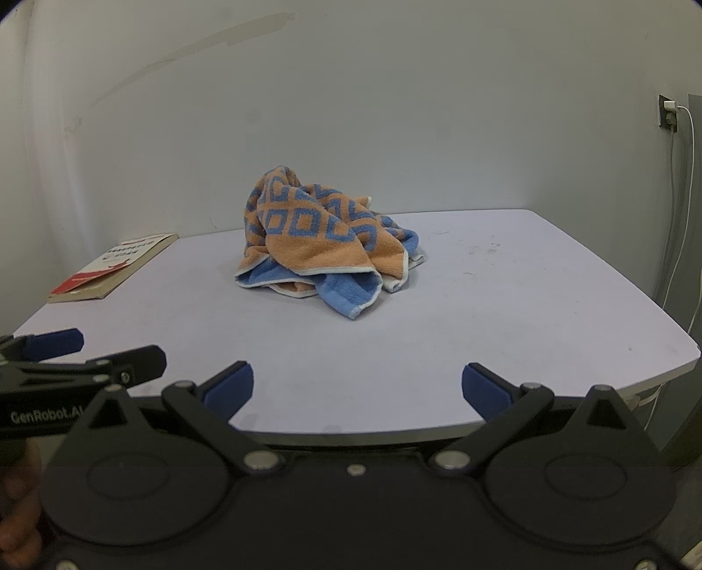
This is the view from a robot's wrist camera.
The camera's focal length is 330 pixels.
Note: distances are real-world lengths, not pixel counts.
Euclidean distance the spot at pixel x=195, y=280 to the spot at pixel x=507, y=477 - 0.519m
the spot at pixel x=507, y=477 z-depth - 0.050m
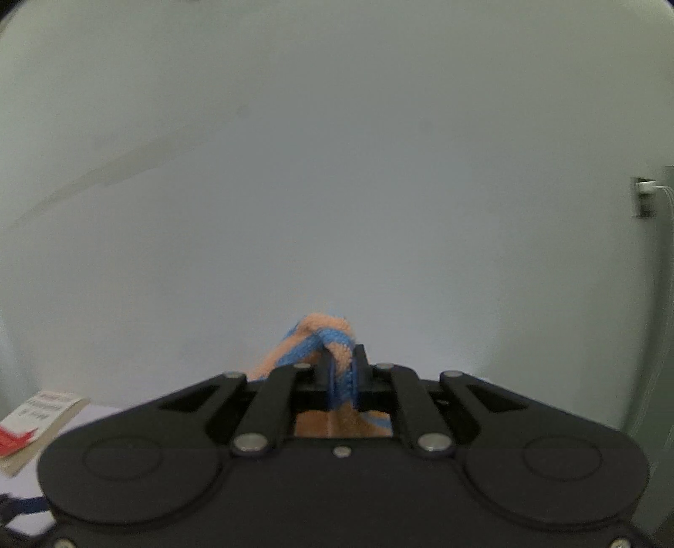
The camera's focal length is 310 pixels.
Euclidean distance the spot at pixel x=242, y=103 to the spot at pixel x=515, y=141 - 0.413m
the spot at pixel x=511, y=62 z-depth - 0.364m
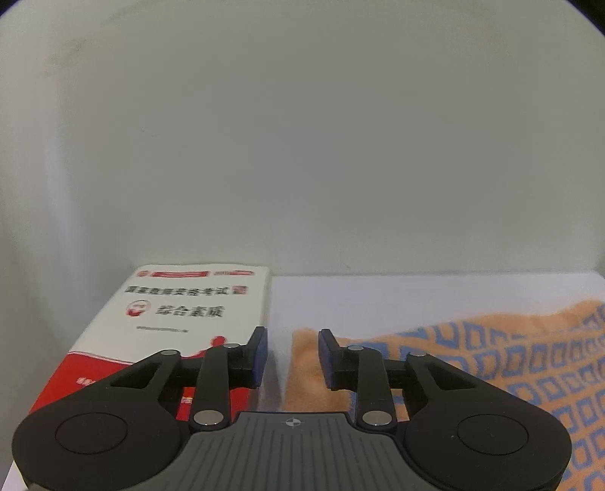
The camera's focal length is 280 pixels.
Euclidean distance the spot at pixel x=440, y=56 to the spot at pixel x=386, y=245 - 0.285m
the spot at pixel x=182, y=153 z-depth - 0.316m
